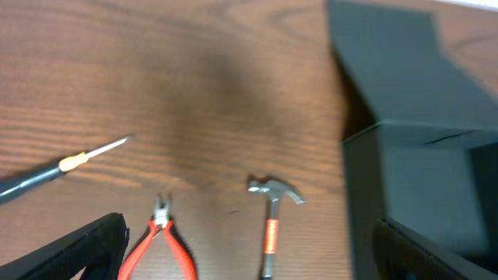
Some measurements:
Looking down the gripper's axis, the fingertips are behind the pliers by 12.8 cm.
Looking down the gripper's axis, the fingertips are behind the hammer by 17.1 cm.
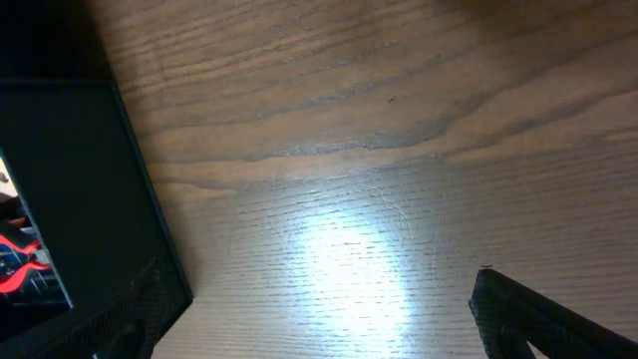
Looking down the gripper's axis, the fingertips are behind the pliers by 12.6 cm.
